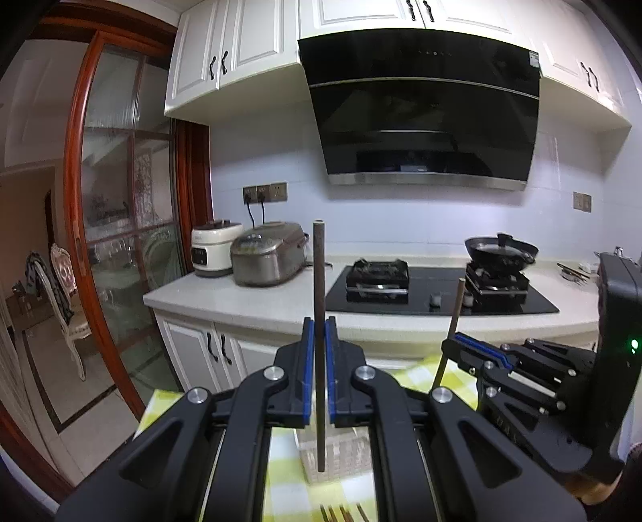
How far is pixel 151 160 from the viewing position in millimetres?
1004

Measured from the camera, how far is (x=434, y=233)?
105.5 cm

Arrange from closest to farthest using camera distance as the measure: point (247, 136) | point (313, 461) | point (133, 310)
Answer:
point (313, 461) → point (133, 310) → point (247, 136)

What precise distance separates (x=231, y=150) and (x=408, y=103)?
0.963m

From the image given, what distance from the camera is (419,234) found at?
107.7 centimetres

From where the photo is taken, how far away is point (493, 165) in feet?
2.541

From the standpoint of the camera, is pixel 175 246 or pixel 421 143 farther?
pixel 175 246

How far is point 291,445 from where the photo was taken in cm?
36.9

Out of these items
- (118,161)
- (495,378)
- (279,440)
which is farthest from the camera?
(118,161)

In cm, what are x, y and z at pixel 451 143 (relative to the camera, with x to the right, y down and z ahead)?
(50.5, -46.3, 77.5)

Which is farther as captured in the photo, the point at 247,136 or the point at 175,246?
the point at 175,246

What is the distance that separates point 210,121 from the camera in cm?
113.8

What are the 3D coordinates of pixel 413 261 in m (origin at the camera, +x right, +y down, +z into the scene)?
(0.428, -0.016, 1.089)

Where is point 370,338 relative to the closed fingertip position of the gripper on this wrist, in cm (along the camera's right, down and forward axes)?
(12.8, 15.5, 47.8)

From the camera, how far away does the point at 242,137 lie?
1.182 metres

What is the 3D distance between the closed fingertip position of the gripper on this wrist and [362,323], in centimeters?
52.2

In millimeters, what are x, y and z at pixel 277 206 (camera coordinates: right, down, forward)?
(-217, -298, 1234)

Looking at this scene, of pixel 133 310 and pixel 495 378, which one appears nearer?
pixel 495 378

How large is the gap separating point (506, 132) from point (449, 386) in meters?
0.927

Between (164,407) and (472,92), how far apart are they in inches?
52.26

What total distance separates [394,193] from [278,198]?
0.570 m

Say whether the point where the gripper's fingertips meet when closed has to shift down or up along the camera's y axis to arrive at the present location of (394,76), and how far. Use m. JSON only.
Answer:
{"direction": "up", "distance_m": 0.685}

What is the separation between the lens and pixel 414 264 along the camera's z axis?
42.69 inches

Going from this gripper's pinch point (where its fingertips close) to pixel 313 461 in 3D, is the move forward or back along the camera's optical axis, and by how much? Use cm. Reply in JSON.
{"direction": "forward", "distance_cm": 12.1}

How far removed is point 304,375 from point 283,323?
614 millimetres

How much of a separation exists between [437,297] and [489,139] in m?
0.669

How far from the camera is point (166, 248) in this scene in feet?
3.943
